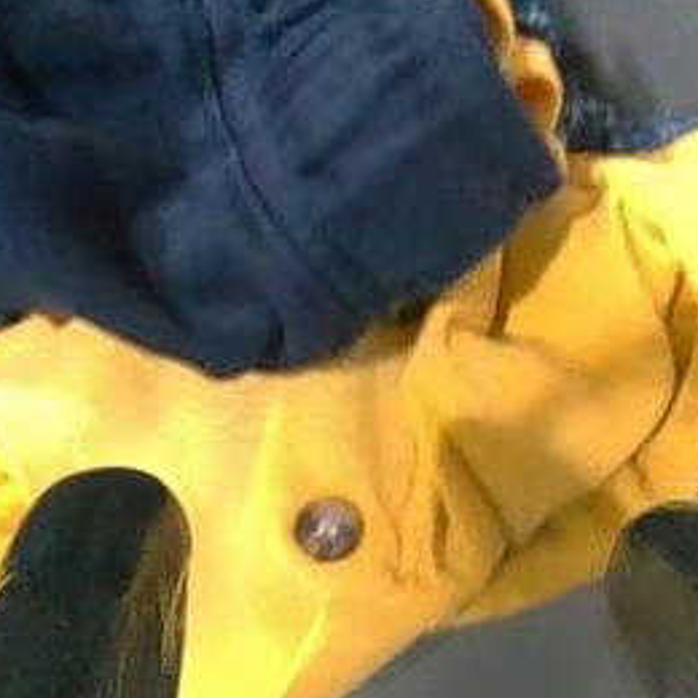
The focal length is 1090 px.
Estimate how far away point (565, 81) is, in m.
0.343
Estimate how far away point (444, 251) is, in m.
0.175
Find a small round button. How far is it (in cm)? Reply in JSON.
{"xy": [326, 530], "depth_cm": 20.2}
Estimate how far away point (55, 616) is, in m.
0.072
